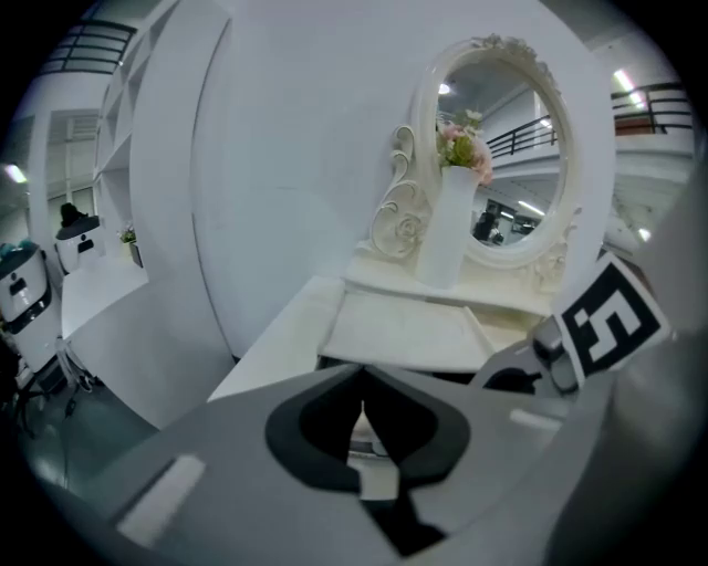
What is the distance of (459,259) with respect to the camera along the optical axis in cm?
31.2

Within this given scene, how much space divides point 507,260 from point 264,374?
1.962 feet

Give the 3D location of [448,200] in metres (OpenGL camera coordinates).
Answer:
(0.173, 0.154, -0.275)

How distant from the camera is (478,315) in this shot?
415mm

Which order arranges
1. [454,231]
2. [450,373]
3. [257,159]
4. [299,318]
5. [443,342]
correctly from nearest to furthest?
[450,373], [443,342], [454,231], [299,318], [257,159]

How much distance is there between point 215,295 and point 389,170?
854 millimetres

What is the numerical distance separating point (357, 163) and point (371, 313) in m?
0.365

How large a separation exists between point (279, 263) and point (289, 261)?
0.130 ft

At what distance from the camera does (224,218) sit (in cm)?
47.2

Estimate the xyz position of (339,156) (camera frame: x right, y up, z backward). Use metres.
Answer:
(-0.046, 0.320, -0.365)

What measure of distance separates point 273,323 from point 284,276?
10.24 inches

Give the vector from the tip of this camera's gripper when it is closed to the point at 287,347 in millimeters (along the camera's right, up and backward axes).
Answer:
(-126, -58, -149)

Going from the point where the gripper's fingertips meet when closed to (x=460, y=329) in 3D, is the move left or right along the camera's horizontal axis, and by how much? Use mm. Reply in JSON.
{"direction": "right", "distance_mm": 155}

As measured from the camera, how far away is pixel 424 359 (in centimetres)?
18.5

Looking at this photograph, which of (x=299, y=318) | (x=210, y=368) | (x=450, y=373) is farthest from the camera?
(x=210, y=368)

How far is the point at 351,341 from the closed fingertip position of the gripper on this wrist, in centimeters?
9.4

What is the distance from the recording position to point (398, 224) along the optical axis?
370 mm

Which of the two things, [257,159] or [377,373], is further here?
[257,159]

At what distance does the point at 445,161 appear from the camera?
0.824 feet

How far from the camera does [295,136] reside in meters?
0.351

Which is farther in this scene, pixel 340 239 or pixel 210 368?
pixel 210 368

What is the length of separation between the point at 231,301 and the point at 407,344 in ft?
2.441

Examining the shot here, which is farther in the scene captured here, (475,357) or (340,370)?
(475,357)

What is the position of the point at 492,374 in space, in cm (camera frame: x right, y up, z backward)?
(13.2, -9.0, -12.3)

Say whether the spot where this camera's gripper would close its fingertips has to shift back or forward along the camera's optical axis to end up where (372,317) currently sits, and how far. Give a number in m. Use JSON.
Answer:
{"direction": "forward", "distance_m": 0.135}

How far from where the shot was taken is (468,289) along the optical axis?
1.149ft

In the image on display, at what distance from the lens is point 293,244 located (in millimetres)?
481
